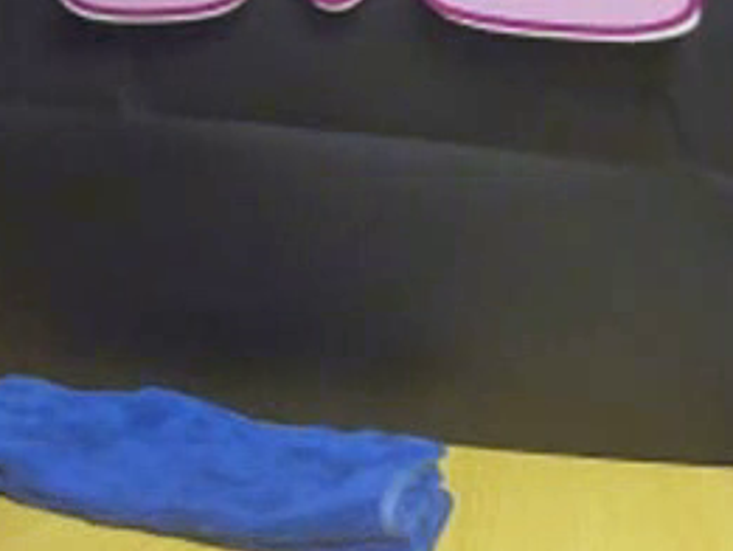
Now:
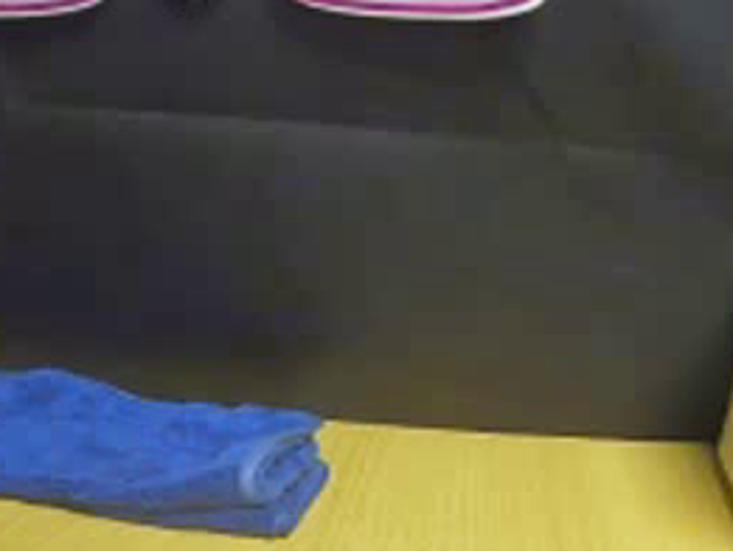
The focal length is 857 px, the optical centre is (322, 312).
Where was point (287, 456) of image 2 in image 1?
[419, 488]
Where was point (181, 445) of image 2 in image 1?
[303, 472]
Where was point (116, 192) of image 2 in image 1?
[245, 207]
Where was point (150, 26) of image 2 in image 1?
[284, 37]
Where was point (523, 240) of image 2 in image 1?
[661, 269]
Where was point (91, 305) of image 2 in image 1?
[212, 322]
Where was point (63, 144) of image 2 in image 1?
[189, 156]
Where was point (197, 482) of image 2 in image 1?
[333, 514]
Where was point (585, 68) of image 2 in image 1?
[727, 94]
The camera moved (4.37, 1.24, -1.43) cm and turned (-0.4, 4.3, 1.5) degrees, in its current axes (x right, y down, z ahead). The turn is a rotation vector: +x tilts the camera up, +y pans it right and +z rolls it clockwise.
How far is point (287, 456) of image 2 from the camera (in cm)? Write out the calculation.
Same point in image 1: (419, 488)
Lens distortion: too large to triangulate
Estimated depth: about 45.6 cm
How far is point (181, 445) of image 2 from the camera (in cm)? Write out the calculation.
Same point in image 1: (303, 472)
Lens distortion: too large to triangulate
Estimated depth: about 46.5 cm
